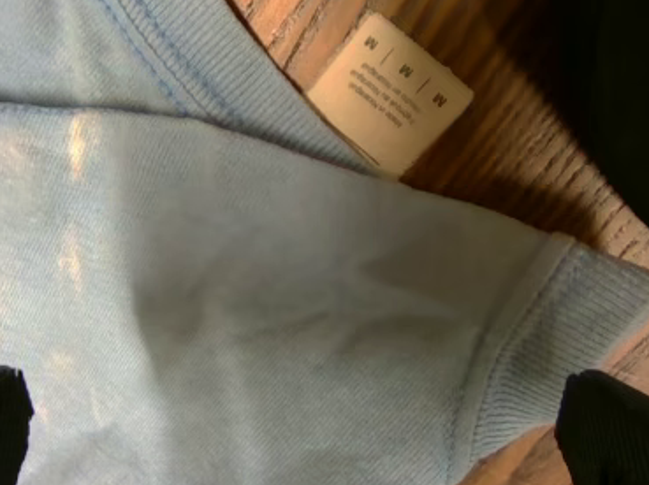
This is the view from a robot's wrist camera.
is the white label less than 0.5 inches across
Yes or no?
No
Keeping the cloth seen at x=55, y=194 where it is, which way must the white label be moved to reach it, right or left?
Left
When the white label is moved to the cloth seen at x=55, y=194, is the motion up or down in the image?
Down
